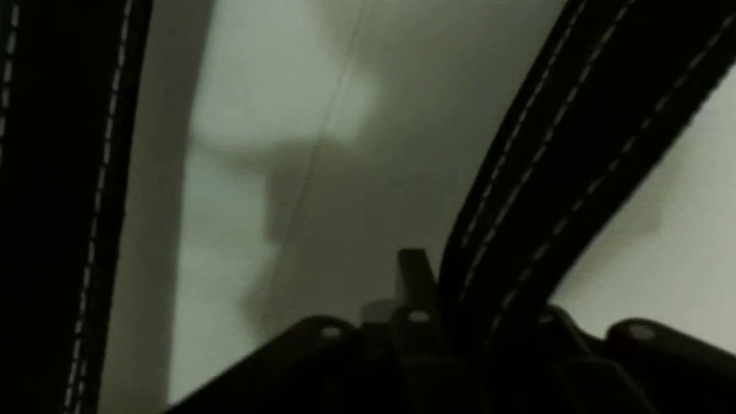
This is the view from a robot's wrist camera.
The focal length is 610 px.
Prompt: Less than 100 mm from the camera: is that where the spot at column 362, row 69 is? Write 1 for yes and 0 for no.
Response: 0

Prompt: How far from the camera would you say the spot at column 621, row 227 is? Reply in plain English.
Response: Roughly 217 mm from the viewpoint.

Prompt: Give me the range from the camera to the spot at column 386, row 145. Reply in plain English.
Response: Its depth is about 207 mm.

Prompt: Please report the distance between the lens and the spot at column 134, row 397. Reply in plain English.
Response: Somewhere near 191 mm.

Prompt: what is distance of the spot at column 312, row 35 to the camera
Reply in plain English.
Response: 210 mm.

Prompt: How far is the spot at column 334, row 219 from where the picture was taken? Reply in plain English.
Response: About 203 mm.

